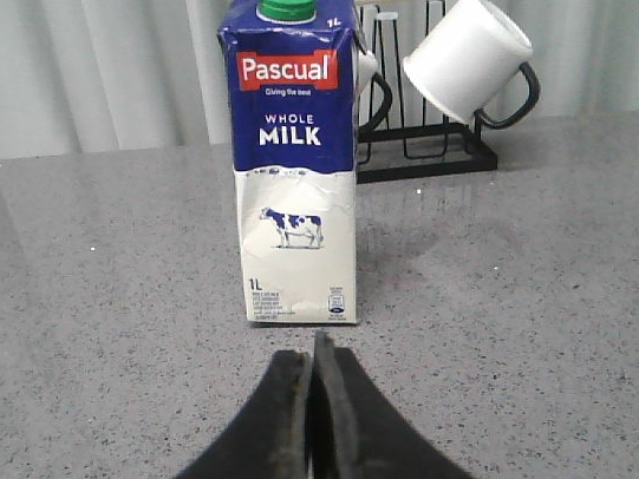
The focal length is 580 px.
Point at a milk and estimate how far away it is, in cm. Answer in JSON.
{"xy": [291, 70], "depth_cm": 31.3}
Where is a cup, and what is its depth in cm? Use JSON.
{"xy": [475, 48], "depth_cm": 51.8}
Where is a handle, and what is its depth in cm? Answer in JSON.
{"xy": [533, 80], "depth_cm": 53.5}
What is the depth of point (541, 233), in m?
0.479
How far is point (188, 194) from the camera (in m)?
0.620
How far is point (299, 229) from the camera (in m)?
0.353
